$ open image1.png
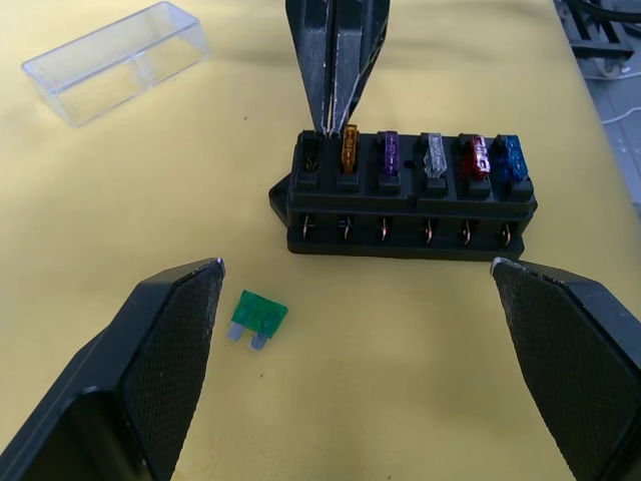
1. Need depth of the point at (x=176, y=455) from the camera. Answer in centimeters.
About 7.2 centimetres.
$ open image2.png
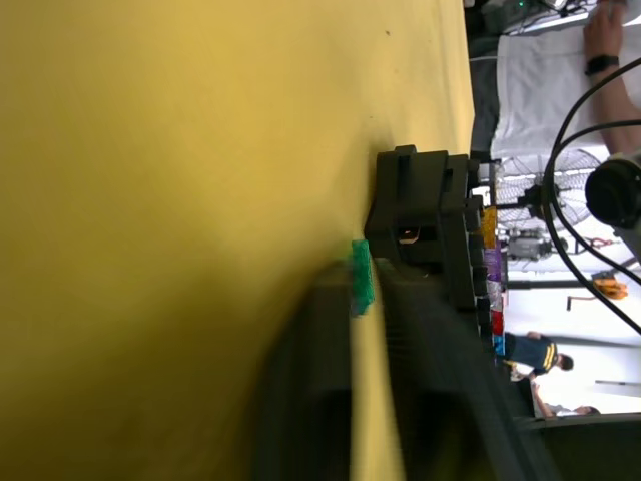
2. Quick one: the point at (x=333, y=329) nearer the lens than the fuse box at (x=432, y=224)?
Yes.
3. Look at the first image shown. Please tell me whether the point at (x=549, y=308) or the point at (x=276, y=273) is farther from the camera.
The point at (x=276, y=273), by depth.
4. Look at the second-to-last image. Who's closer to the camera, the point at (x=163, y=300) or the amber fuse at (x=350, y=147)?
I'd say the point at (x=163, y=300).
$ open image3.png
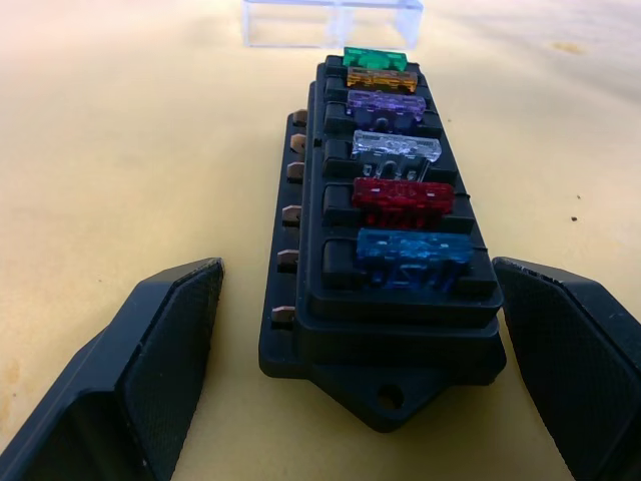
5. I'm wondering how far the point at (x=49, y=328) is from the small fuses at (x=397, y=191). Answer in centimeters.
~8.7 centimetres
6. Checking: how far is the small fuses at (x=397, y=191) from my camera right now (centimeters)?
Approximately 8.8 centimetres.
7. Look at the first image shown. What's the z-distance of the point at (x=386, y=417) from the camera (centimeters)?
13.3 centimetres, roughly.
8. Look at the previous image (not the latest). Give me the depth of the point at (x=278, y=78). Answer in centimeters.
8.7 centimetres, roughly.
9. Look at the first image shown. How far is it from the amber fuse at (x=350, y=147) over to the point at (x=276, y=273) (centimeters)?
It comes to 5.9 centimetres.
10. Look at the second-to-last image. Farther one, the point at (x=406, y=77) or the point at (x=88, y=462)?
The point at (x=406, y=77) is farther.
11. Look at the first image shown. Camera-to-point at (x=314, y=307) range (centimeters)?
Depth: 16.0 centimetres.
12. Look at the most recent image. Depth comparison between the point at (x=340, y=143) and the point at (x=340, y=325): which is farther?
I think the point at (x=340, y=143).
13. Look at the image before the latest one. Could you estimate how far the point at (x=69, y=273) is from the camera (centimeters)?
Estimated at 4.8 centimetres.
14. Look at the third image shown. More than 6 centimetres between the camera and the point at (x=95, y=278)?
Yes.
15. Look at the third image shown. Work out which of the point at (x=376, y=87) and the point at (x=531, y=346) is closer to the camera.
the point at (x=531, y=346)
